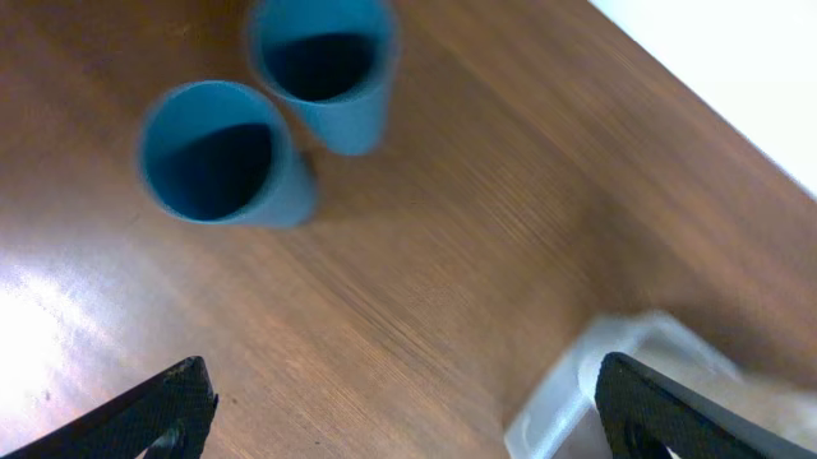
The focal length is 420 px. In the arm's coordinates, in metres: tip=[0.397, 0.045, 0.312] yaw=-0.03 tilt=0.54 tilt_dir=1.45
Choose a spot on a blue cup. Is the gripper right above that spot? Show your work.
Blue cup: at (225, 171)
Where the gripper would land: (391, 290)
Offset right in the image ≈ -0.148 m
Offset up in the image ≈ 0.105 m
Image right, in the arm's axes = (cos(yaw), sin(yaw)) = (cos(-0.03), sin(-0.03)) = (1.000, -0.030)
Image up, in the arm's axes = (-sin(yaw), cos(yaw)) = (0.030, 1.000)
Move = offset right * image right + offset up * image up = -0.148 * (1.000, -0.030) + 0.105 * (0.030, 1.000) = (-0.145, 0.109) m
Goal = tip + move = (0.397, 0.045) + (-0.145, 0.109) = (0.252, 0.154) m
Length of the move = sqrt((-0.145)^2 + 0.109^2) = 0.181 m
Lined up (within 0.02 m)? 0.181 >= 0.02, so no
